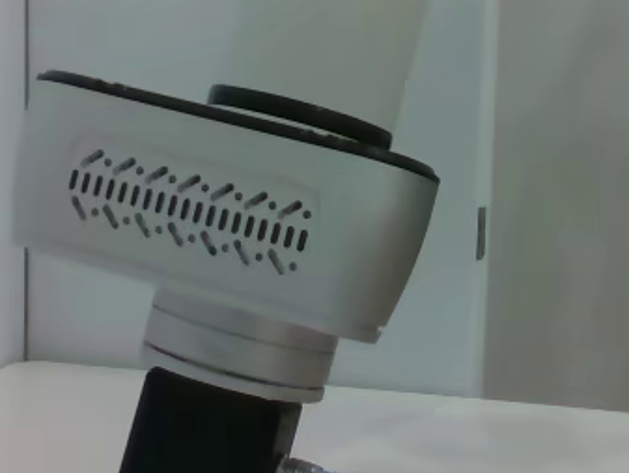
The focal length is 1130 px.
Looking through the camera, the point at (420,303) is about 92 cm away.
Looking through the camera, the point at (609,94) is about 183 cm away.
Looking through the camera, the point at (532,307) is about 184 cm away.
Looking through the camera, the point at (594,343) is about 185 cm away.
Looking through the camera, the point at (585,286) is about 184 cm away.
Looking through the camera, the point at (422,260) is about 92 cm away.
